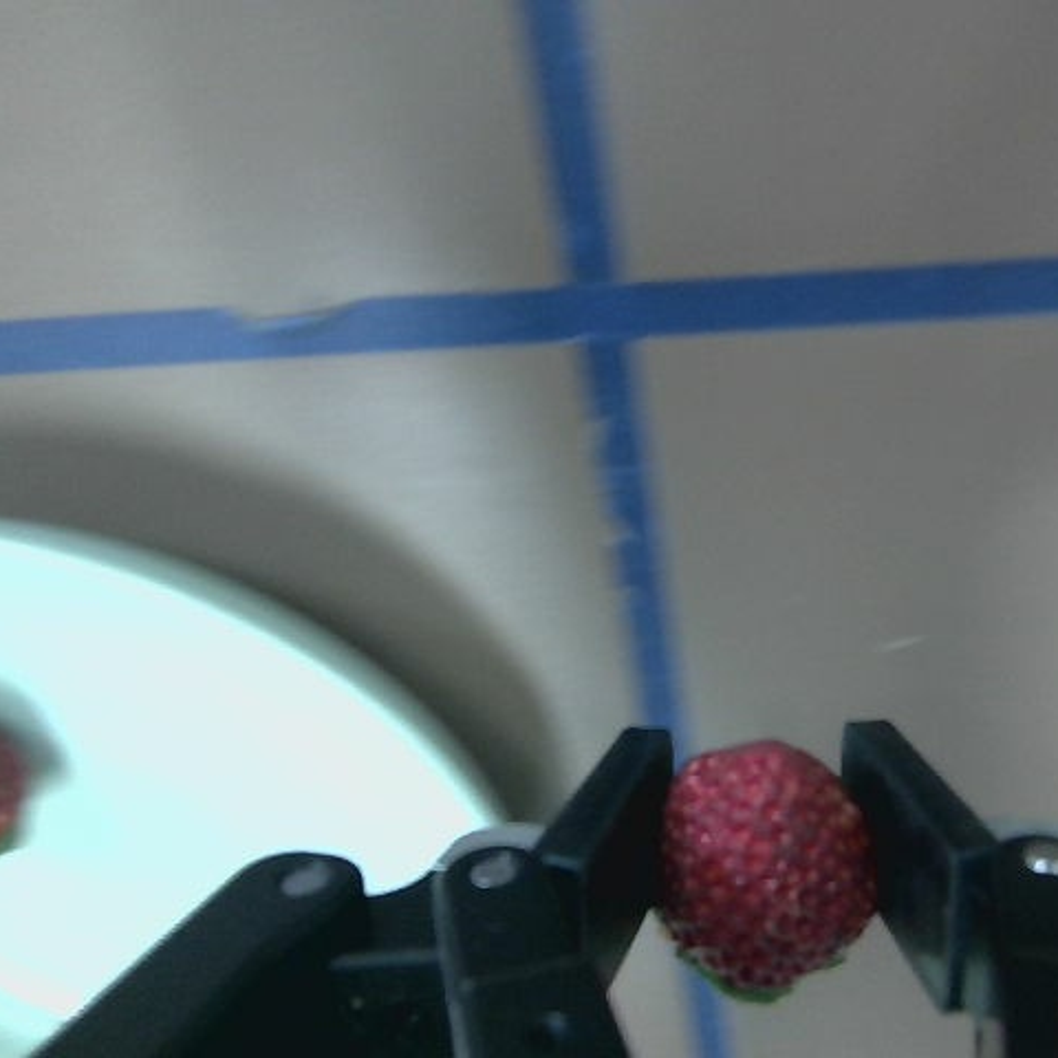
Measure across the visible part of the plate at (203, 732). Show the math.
Real size: about 10.1 cm
Edge pixels: (34, 787), (488, 787)
Size in pixels = 488 - 34 = 454 px
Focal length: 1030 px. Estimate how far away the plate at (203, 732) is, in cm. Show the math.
Distance = focal length * real size / size in pixels = 1030 * 10.1 / 454 = 22.9 cm
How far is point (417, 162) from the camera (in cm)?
16.0
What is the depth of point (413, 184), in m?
0.162
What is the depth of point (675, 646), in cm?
20.8
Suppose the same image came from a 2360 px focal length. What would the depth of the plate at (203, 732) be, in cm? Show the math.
Distance = focal length * real size / size in pixels = 2360 * 10.1 / 454 = 52.5 cm
